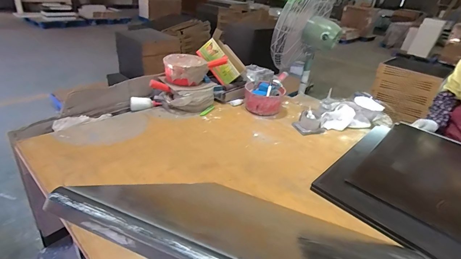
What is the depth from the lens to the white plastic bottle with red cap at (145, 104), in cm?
128.7
